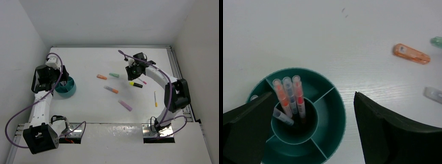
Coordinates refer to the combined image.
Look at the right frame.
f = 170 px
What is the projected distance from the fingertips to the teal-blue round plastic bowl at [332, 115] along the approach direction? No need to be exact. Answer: 44 mm
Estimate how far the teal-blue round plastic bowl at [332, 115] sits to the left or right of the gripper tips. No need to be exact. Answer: right: 27 mm
